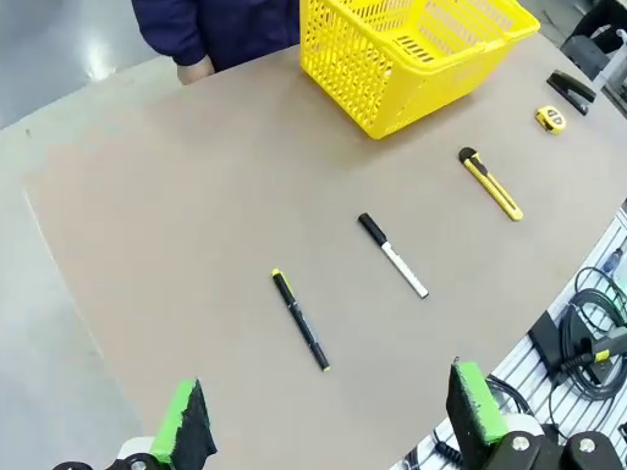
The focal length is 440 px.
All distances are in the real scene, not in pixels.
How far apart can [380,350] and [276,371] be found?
0.418 feet

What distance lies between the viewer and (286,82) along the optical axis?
0.680 meters

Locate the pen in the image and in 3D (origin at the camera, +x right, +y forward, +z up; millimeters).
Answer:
(300,319), at (-15, 504, -97)

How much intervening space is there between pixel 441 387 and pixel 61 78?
197.0cm

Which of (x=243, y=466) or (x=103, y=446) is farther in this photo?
(x=103, y=446)

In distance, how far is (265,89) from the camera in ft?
2.181

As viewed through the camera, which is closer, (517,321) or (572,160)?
(517,321)

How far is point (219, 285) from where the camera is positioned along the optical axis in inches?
20.11

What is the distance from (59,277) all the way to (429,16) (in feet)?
4.283

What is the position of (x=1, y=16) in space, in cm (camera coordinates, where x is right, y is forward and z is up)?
(-174.1, 183.4, 125.6)

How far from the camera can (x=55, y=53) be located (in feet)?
5.773

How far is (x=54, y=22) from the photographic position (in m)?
1.866

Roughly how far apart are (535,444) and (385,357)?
1.427ft

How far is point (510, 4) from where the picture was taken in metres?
0.627

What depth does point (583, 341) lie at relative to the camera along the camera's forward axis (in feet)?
2.350

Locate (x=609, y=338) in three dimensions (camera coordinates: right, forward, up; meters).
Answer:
(0.572, 0.705, -0.195)

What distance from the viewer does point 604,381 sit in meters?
0.712

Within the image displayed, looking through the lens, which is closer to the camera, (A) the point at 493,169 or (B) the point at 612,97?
(A) the point at 493,169
